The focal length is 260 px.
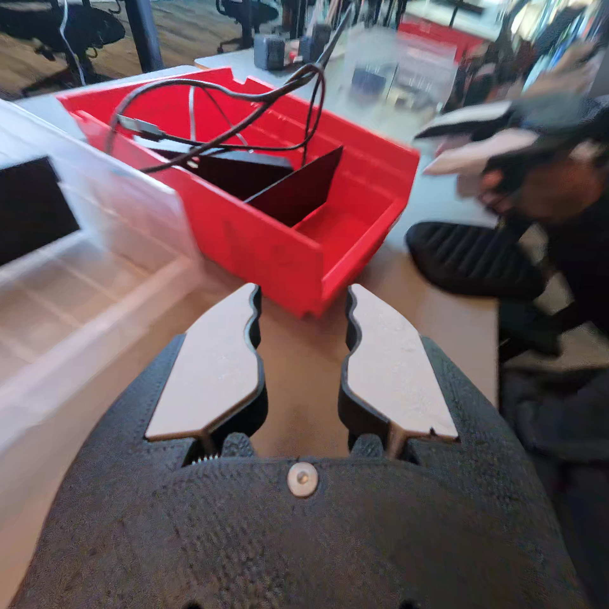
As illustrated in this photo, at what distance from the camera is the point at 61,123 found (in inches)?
15.04

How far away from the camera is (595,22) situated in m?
1.014

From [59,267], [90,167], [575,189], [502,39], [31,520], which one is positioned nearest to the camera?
[31,520]

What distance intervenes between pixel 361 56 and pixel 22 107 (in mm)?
724

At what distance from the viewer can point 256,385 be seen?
2.88 inches

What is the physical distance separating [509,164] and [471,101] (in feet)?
2.060

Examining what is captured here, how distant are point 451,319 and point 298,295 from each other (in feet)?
0.609

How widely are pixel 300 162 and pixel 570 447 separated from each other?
38.7cm

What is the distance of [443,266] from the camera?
30.9 centimetres

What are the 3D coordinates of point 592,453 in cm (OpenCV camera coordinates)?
(19.2, 9.9, 17.1)

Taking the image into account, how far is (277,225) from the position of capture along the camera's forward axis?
0.181m

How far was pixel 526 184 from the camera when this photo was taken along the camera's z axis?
279 millimetres

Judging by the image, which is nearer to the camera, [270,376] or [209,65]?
[270,376]

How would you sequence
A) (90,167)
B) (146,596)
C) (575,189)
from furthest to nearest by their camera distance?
(575,189) → (90,167) → (146,596)

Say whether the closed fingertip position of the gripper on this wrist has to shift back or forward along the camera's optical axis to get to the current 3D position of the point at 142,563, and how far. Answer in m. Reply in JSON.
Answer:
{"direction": "back", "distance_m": 0.105}

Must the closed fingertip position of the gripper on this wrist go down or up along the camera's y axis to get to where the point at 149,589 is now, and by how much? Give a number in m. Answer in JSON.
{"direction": "down", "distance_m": 0.051}

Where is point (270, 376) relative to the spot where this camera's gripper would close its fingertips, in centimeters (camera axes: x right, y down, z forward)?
(-2.9, 7.0, 7.4)

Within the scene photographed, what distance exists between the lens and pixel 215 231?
23.1 centimetres

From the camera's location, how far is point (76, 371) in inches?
6.86

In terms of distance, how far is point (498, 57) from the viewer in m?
0.721

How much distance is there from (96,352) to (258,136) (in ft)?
1.088

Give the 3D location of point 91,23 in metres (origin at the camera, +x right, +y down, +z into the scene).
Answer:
(-1.246, -1.645, 1.495)

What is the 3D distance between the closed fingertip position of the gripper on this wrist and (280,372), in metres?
0.104

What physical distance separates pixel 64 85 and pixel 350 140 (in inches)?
100.94

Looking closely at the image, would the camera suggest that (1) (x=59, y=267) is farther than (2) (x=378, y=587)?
Yes

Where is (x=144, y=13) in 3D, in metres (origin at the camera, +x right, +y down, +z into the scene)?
(-0.335, -0.608, 0.534)

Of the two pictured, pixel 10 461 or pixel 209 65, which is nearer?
pixel 10 461
